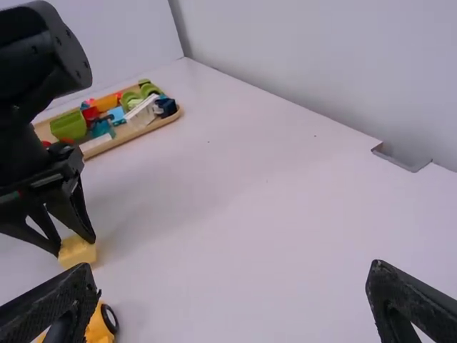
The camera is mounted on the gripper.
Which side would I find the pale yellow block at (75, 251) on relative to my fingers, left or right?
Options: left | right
left
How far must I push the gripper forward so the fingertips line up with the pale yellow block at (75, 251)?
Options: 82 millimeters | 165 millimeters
165 millimeters
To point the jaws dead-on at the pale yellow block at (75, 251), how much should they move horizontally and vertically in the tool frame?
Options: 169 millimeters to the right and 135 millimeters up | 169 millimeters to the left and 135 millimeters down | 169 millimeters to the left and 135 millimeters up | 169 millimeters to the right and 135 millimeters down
169 millimeters to the left and 135 millimeters down
